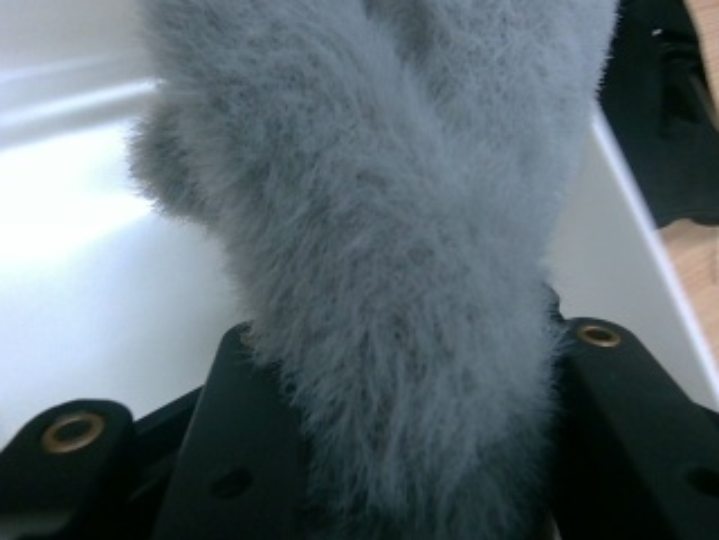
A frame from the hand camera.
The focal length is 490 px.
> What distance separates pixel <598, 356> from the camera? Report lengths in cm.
7.2 cm
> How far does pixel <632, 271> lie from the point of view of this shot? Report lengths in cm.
25.6 cm
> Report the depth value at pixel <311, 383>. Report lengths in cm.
6.6 cm
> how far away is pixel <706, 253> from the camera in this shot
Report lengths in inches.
10.8 in
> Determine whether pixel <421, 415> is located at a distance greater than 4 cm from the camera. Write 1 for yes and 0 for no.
1
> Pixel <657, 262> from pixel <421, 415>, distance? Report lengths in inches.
10.0 in
